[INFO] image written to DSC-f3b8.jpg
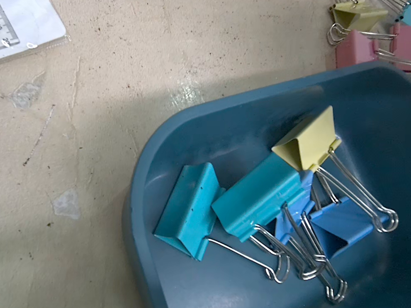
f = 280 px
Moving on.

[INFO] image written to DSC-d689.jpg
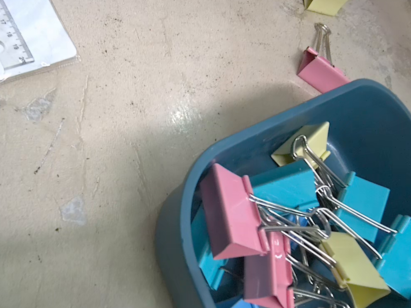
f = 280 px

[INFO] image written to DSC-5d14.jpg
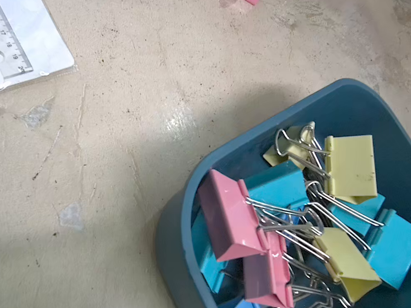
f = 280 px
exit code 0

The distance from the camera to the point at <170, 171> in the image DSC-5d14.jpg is 8.1 in.
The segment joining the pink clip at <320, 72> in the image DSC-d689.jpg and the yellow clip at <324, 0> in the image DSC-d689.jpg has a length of 4.1 in.
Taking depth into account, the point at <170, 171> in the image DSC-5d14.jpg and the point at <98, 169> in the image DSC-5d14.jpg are 2.1 in apart.
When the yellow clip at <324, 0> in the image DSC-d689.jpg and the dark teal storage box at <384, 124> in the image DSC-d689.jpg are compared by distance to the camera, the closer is the dark teal storage box.
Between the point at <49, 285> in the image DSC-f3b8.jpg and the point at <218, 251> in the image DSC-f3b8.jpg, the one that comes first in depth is the point at <49, 285> in the image DSC-f3b8.jpg.
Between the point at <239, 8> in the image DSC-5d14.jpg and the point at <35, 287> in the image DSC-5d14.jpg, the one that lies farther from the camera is the point at <239, 8> in the image DSC-5d14.jpg.
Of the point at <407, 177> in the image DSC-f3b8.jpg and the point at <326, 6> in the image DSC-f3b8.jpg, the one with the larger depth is the point at <326, 6> in the image DSC-f3b8.jpg.
